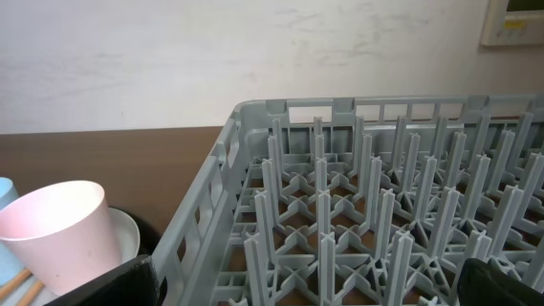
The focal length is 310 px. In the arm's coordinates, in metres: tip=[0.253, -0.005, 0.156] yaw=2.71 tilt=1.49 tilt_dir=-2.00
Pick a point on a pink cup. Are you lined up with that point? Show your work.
Pink cup: at (81, 241)
Where the gripper would land if lowered straight down: below the image
Gap right in the image ≈ -0.182 m
Gap up in the image ≈ 0.116 m
Image right, in the arm's axes = (cos(yaw), sin(yaw)) = (cos(2.71), sin(2.71)) = (-0.908, 0.418)
Image up, in the arm's axes = (-sin(yaw), cos(yaw)) = (-0.418, -0.908)
Move = gap right · image right + gap up · image up = -0.182 · (-0.908, 0.418) + 0.116 · (-0.418, -0.908) = (0.117, -0.181) m
Goal = tip + move = (0.253, -0.005) + (0.117, -0.181) = (0.370, -0.186) m
Length of the move = √(0.117² + (-0.181)²) = 0.216 m
Lined up (within 0.02 m)? 0.216 ≥ 0.02, so no
